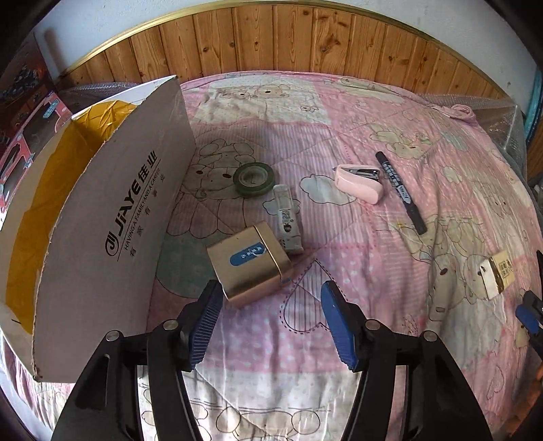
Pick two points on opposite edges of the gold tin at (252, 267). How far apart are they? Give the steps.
Real size ≈ 5.5 cm
Edge pixels: (236, 233), (266, 295)
Size in pixels = sqrt((266 - 236)^2 + (295 - 233)^2) = 69 px
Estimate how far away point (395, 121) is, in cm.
33.1
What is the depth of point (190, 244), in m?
0.201
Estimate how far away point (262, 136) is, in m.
0.286
